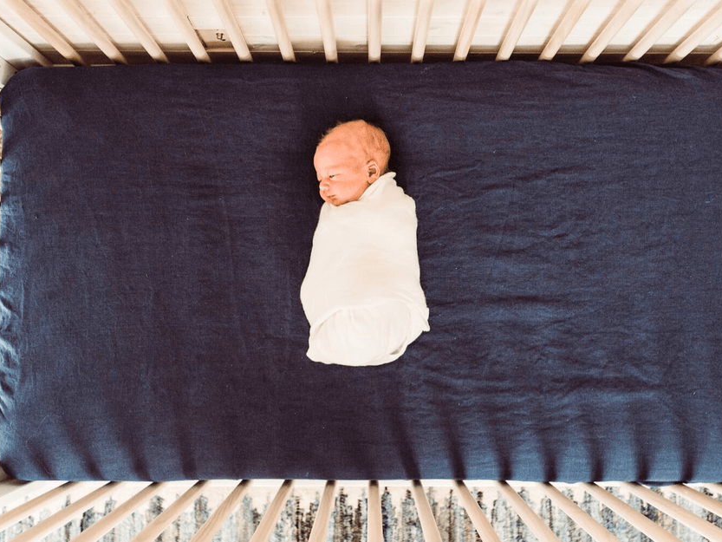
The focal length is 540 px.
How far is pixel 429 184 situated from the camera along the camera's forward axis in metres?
1.29

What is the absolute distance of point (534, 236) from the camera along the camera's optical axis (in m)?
1.27

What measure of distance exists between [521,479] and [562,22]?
3.42 feet

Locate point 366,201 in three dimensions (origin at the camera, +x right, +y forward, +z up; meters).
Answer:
(0.01, 1.19, 0.15)

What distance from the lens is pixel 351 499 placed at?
155 cm

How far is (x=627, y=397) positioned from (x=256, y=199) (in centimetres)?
99

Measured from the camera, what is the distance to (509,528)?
1.52 metres

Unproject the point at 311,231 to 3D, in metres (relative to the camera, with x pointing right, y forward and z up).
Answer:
(-0.12, 1.29, 0.09)

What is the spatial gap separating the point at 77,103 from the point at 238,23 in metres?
0.43

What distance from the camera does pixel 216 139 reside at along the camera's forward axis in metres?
1.31

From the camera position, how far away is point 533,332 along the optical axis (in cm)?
126

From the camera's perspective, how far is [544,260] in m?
1.27

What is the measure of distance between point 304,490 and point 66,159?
1068mm

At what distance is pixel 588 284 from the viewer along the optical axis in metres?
1.25

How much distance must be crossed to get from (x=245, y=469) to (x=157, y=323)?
0.40m

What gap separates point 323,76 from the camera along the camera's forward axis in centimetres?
130

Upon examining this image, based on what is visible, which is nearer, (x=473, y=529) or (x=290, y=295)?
(x=290, y=295)

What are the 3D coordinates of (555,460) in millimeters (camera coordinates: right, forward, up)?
(452, 1236, -439)

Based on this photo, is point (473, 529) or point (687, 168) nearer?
point (687, 168)

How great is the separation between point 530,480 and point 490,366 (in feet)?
0.93
